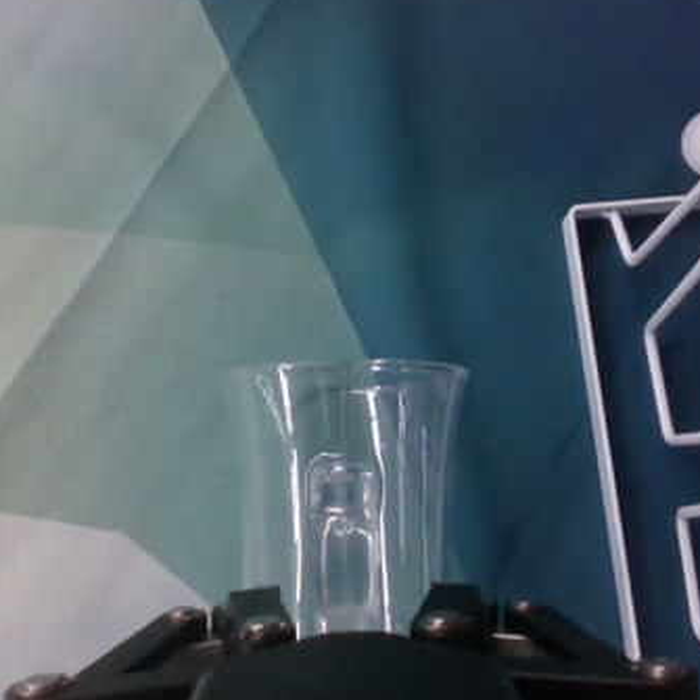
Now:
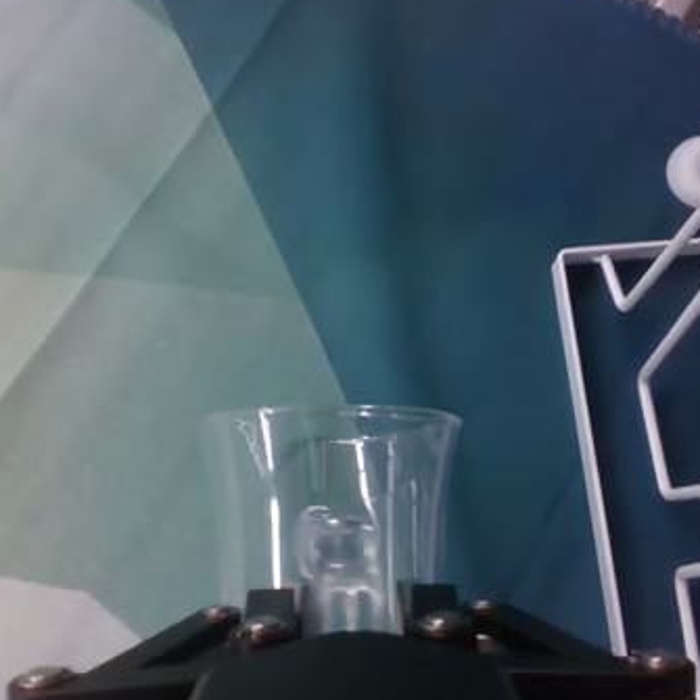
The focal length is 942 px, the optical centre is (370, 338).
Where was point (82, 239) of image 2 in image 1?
[106, 196]
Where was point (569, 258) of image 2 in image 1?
[580, 213]
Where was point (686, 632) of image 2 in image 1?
[686, 568]
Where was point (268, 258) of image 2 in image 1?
[287, 214]
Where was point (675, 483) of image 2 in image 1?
[679, 430]
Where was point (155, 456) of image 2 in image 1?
[183, 406]
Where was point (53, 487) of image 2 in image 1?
[86, 436]
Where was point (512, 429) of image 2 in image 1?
[524, 379]
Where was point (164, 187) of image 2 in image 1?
[184, 144]
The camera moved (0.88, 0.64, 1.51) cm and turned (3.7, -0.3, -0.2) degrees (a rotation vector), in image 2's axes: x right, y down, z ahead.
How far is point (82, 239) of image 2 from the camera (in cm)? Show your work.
Same point in image 1: (106, 196)
Lens distortion: small
Without the rotation = (106, 196) rotated by (-3.7, 0.3, 0.2) degrees = (114, 257)
Parallax in x = 114 - 82 = 32 px
Pixels from centre = 114 - 370 = -256 px
Depth = (focal length * move right - pixels from centre * move ahead) / parallax = (942 * 0.88 - (-256) * 1.51) / 32 = (828.96 - (-386.56)) / 32 = 1215.52 / 32 = 38.0 cm
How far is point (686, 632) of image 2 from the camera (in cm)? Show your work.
Same point in image 1: (686, 568)
Lens distortion: small
Without the rotation = (686, 568) rotated by (-3.7, 0.3, 0.2) degrees = (696, 635)
Parallax in x = 696 - 686 = 10 px
Pixels from centre = 696 - 370 = 326 px
Depth = (focal length * move right - pixels from centre * move ahead) / parallax = (942 * 0.88 - 326 * 1.51) / 10 = (828.96 - 492.26) / 10 = 336.7 / 10 = 33.7 cm
